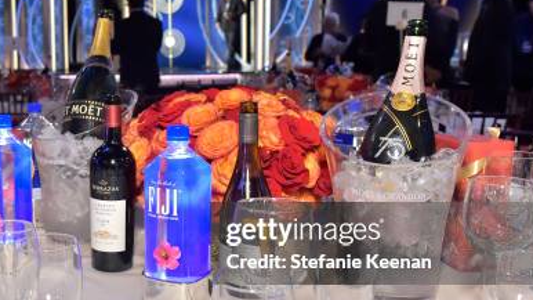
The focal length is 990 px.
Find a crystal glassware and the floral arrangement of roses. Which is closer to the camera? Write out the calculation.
Crystal glassware: at (13, 293), depth ≈ 115.9 cm
Floral arrangement of roses: at (223, 138), depth ≈ 148.9 cm
Depths: 115.9 < 148.9
Closer: crystal glassware
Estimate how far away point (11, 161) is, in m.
1.547
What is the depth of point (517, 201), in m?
1.338
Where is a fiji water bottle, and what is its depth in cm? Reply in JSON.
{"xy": [177, 235], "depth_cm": 133.7}
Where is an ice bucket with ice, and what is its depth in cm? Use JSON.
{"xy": [398, 185], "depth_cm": 134.7}
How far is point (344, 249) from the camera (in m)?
1.331
